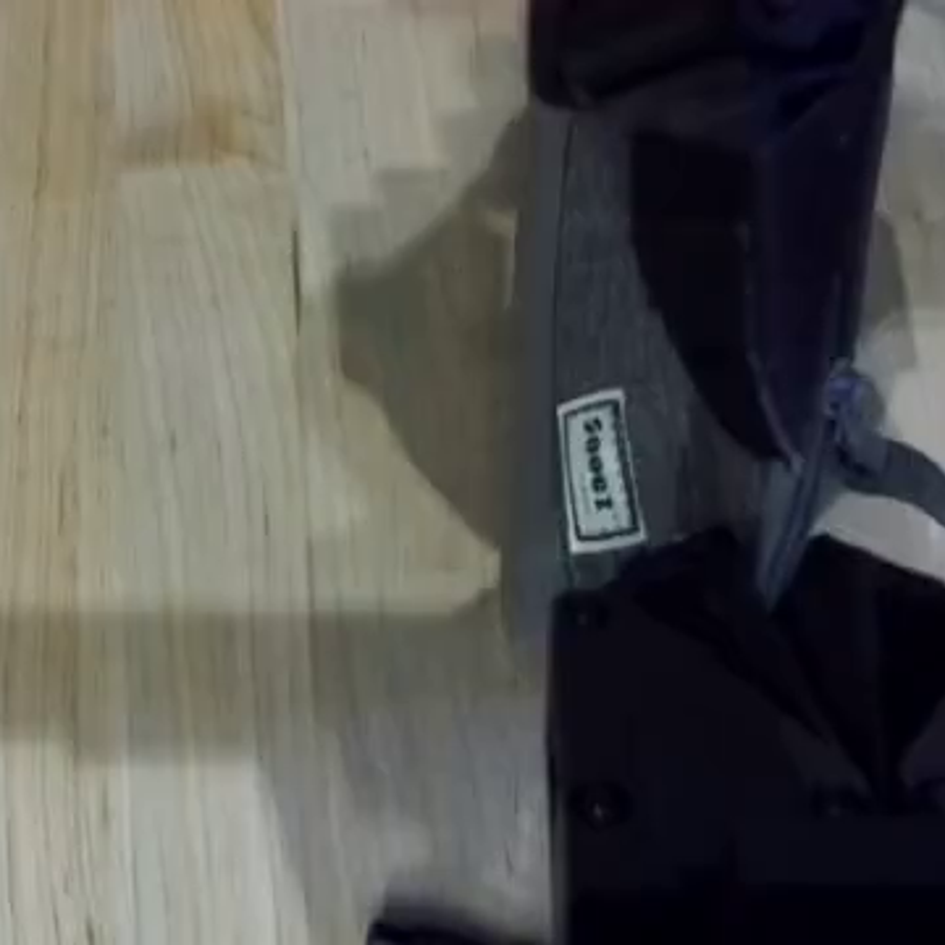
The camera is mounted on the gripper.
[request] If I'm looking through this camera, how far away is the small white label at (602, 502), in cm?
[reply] 20.7 cm.
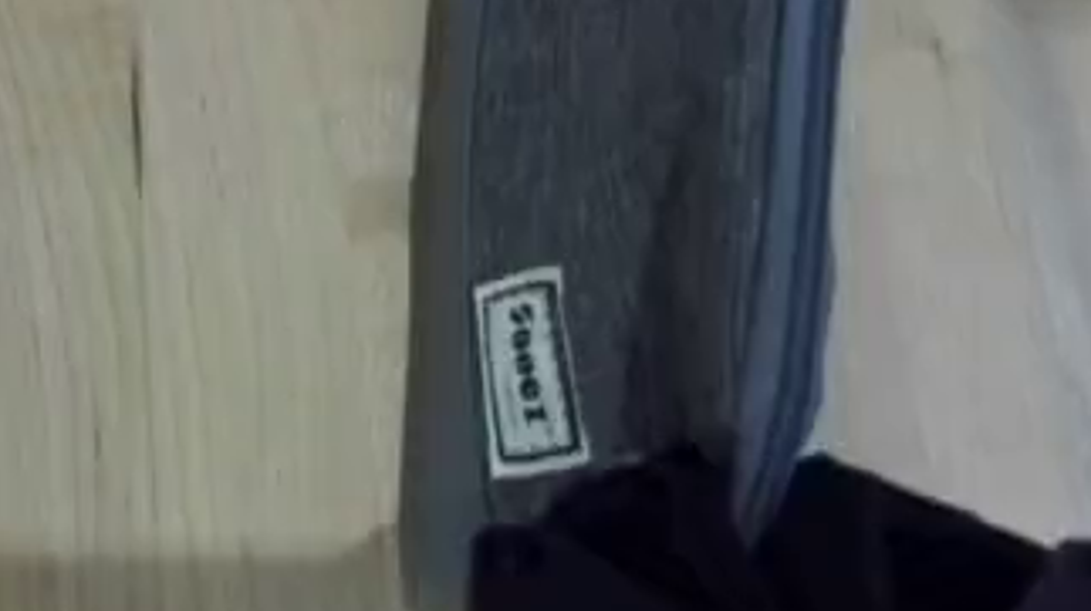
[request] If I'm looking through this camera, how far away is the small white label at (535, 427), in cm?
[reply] 23.1 cm.
